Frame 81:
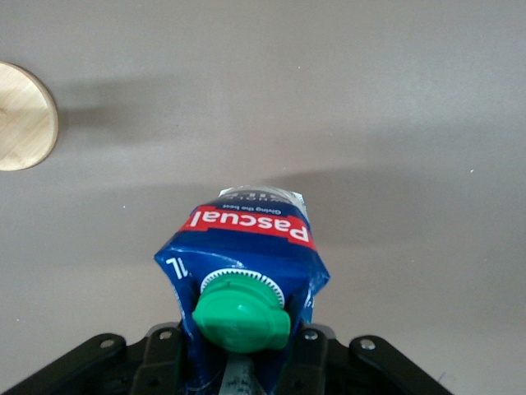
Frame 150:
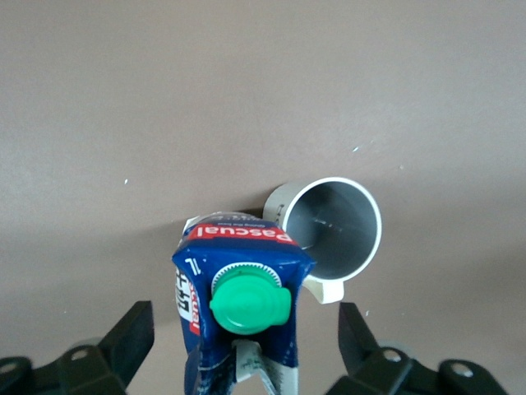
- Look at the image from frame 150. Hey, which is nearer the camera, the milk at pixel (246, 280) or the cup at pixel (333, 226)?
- the milk
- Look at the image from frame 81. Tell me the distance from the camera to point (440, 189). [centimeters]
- 41.0 cm
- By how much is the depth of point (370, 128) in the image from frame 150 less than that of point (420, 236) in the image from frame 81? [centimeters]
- 7.4 cm
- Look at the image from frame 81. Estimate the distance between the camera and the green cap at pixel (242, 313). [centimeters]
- 11.5 cm
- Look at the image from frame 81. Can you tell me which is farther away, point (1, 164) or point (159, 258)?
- point (1, 164)
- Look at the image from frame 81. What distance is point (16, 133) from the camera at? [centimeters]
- 37.7 cm
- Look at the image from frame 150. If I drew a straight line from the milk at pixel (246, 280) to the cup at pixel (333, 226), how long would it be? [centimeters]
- 21.9 cm
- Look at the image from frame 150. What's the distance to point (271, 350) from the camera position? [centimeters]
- 13.1 cm
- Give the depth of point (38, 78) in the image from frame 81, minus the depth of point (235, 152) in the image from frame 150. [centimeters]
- 5.0 cm
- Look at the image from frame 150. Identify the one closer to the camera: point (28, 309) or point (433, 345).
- point (28, 309)
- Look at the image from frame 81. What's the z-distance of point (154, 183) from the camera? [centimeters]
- 40.3 cm
